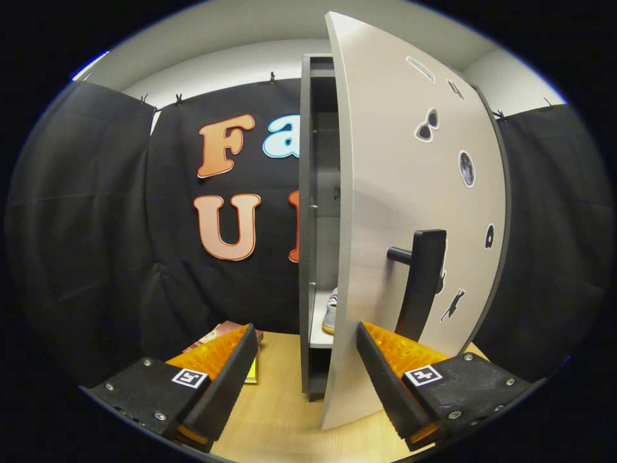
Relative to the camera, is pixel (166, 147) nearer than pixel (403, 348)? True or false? False.
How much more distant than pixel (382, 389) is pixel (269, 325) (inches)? Approximately 29.4 inches.
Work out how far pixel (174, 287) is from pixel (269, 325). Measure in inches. Approximately 18.9 inches.
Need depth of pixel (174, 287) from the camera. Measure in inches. Approximately 31.2 inches.
